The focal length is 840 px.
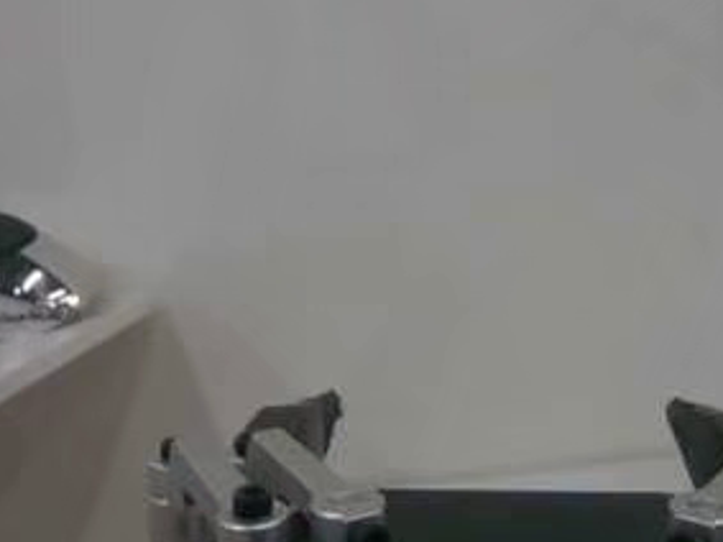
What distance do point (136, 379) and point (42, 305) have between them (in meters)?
0.122

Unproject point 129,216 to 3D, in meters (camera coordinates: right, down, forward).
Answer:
(-0.207, -0.051, 0.792)

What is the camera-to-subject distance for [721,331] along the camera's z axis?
688 mm

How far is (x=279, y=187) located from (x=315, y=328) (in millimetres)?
130

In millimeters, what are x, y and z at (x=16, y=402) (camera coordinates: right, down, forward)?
(-323, 122, 858)

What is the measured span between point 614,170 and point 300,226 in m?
0.278

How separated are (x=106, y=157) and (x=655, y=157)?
19.06 inches

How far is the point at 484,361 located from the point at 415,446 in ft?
0.341

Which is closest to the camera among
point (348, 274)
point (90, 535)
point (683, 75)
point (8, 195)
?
point (683, 75)

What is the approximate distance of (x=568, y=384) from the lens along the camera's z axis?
0.732 m

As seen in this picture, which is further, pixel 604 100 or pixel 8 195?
pixel 8 195

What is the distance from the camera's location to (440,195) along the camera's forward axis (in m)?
0.720

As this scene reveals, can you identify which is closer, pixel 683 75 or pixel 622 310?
pixel 683 75

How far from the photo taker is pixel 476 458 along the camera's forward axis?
0.769 metres

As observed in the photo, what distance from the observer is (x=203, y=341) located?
0.804 metres

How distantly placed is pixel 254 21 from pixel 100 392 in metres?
0.377

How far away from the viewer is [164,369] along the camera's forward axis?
0.819 meters

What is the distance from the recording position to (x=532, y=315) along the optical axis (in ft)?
2.379

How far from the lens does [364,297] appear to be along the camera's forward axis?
758mm

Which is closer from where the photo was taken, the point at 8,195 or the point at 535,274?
the point at 535,274

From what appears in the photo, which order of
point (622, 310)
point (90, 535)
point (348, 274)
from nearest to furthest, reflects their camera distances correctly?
point (622, 310) < point (348, 274) < point (90, 535)

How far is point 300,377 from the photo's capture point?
2.592 ft

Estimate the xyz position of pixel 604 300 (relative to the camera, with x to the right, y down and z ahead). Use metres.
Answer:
(0.209, 0.025, 0.707)
